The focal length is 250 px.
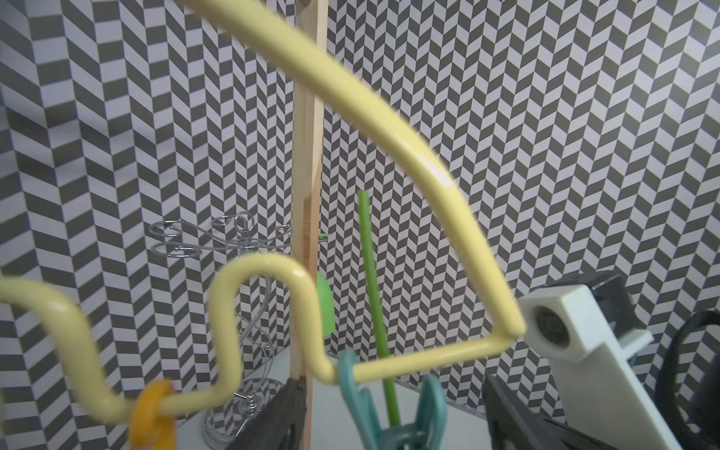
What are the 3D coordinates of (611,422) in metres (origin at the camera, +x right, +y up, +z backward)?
(0.114, -0.084, -0.124)

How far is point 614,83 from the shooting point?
0.420 meters

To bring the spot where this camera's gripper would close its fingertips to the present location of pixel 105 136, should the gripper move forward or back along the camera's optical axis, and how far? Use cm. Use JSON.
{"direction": "forward", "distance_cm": 21.8}

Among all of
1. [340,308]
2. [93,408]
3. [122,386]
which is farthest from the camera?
[340,308]

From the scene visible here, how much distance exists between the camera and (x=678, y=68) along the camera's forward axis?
0.393 meters

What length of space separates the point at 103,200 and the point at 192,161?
0.122 meters

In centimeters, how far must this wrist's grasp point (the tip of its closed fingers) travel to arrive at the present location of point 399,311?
54.0

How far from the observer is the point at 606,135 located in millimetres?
434

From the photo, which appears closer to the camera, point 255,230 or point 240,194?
point 240,194

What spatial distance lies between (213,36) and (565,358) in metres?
0.581

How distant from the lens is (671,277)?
0.433 metres

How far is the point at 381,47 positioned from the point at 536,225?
467mm

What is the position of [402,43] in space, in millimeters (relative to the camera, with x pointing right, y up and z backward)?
(46, 383, -520)

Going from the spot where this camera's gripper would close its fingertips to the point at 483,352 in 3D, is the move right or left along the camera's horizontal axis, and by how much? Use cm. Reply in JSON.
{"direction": "right", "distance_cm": 3.2}

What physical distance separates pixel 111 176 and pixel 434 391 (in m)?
0.454

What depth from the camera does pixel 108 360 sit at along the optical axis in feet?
1.152

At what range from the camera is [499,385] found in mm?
81

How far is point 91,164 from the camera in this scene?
1.007 feet

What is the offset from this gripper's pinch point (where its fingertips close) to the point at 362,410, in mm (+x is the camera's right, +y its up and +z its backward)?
(-6, 1, 16)

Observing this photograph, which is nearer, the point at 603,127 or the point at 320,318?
the point at 320,318

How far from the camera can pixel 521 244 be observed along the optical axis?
1.653ft

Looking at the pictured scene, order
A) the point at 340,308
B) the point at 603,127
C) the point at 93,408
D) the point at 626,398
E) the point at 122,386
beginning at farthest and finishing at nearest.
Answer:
the point at 340,308
the point at 603,127
the point at 122,386
the point at 626,398
the point at 93,408

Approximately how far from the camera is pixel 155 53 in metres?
0.342

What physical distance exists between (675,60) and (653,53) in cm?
3.1

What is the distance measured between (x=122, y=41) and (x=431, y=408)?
1.626ft

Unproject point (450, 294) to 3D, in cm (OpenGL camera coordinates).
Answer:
(15.8, -11.4, -57.1)
